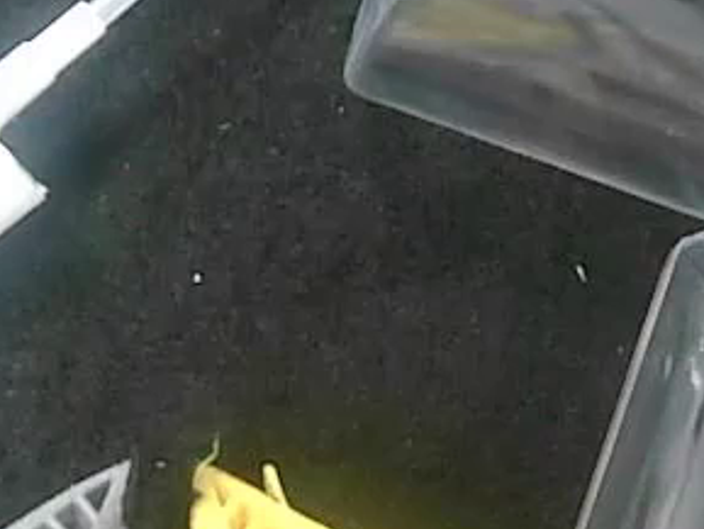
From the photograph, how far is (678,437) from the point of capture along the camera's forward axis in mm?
145

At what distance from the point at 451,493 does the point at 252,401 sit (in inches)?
1.12

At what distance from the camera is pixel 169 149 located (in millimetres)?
146

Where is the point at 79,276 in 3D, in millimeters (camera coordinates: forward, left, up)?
(142, 35, -2)

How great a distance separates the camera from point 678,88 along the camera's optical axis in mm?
151

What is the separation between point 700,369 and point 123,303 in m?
0.07

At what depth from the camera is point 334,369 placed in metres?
0.14

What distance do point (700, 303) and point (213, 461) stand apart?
0.218ft

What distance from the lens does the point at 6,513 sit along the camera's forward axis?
0.14m

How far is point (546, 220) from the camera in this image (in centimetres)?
14.9

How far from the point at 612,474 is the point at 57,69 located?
3.49 inches

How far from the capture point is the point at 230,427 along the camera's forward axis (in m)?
0.14

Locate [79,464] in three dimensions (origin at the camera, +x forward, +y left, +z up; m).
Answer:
(0.138, 0.035, -0.025)

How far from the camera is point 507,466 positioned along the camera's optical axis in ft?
0.47

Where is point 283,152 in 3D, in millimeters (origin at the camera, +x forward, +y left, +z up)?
(147, 9, 15)

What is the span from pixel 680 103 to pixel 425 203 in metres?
0.04

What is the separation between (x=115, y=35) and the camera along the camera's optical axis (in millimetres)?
147
